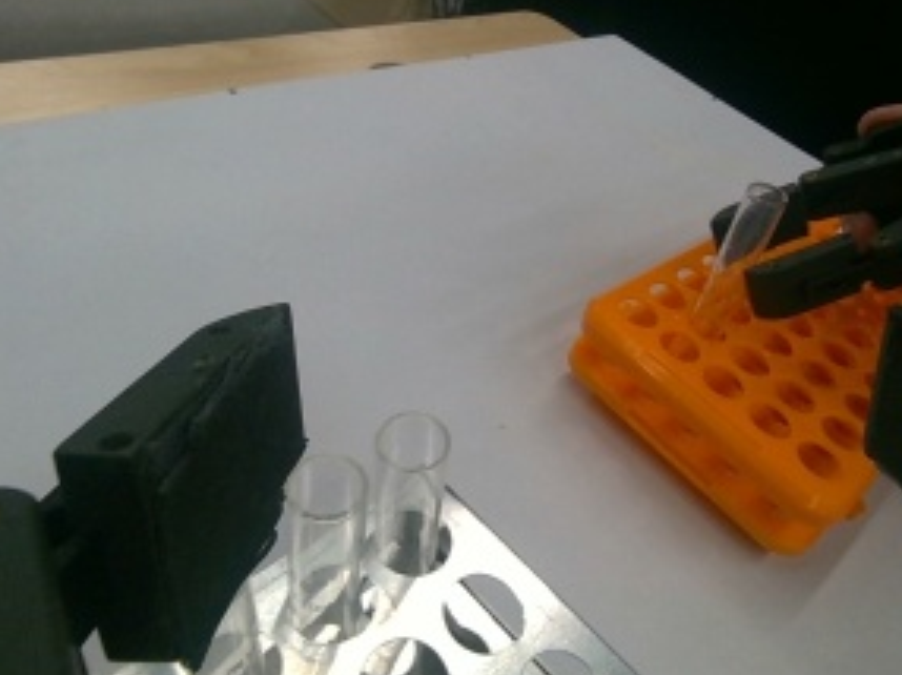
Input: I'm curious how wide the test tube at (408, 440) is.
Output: Approx. 1.4 centimetres.
